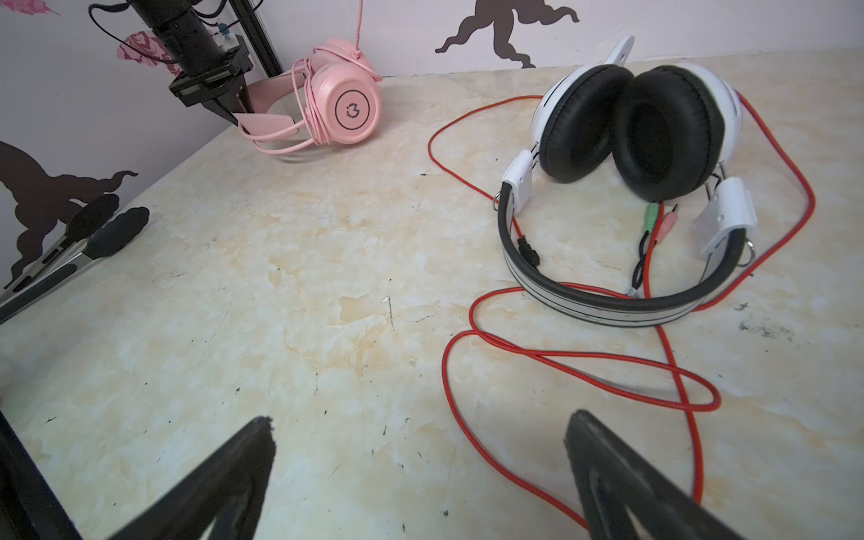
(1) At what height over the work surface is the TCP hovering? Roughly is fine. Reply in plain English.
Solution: The drop is 5 inches.
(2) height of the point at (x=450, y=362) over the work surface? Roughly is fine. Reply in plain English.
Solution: It's 0 inches up.
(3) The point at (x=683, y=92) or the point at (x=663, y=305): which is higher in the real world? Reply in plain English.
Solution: The point at (x=683, y=92) is higher.
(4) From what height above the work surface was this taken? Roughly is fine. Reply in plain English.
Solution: The camera is at 9 inches.
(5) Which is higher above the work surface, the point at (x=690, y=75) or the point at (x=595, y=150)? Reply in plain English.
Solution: It's the point at (x=690, y=75).
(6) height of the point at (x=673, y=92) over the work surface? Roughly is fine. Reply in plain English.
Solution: It's 4 inches up.
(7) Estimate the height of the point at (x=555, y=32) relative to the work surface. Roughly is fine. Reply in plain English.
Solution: Its height is 1 inch.
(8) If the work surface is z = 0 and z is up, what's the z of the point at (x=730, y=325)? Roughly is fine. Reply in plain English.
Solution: It's 0 inches up.
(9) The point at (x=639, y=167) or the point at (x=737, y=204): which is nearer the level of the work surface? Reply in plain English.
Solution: The point at (x=639, y=167) is lower.
